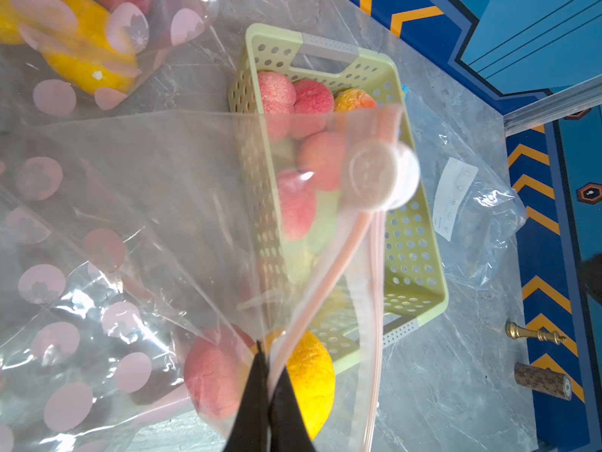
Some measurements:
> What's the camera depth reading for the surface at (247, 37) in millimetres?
Approx. 216 mm.
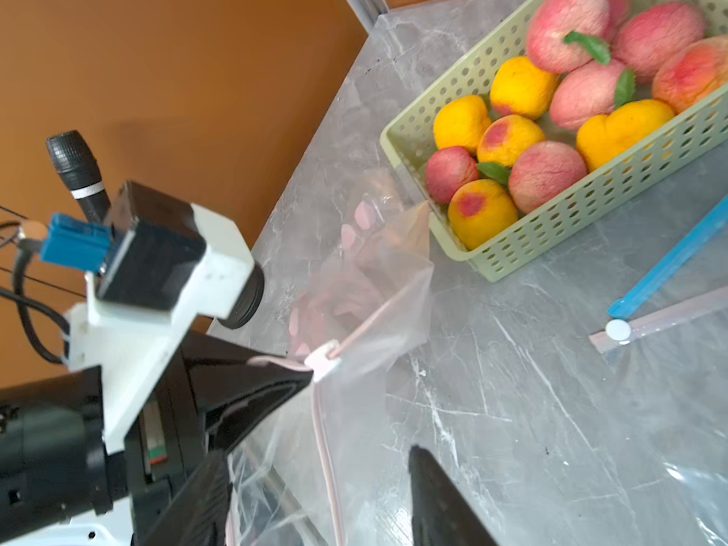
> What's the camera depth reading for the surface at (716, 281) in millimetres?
Approx. 312 mm.
